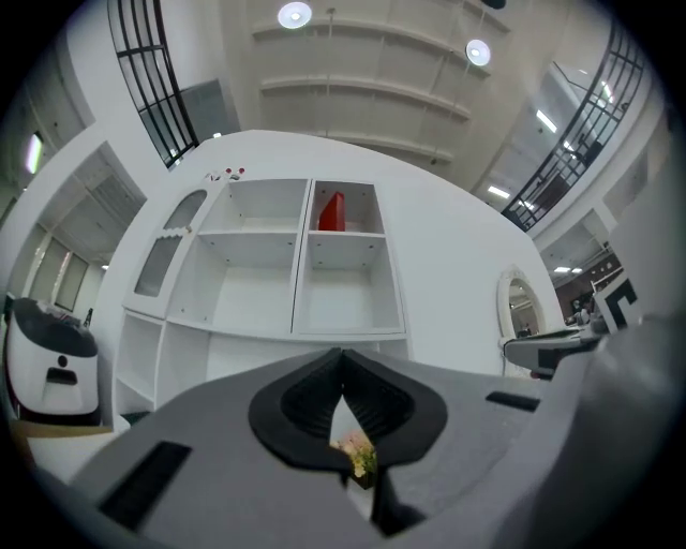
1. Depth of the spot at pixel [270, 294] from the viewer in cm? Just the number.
65.1
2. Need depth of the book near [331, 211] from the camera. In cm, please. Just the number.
64.9
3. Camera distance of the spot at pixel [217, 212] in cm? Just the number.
57.0
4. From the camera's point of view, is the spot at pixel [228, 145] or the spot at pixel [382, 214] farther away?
spot at pixel [228, 145]
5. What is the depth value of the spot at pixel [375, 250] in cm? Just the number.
59.5
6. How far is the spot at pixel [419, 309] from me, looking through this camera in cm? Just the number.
68.9
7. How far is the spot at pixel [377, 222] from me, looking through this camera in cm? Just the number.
61.1
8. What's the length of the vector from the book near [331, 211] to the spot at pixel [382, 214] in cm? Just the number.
21.0
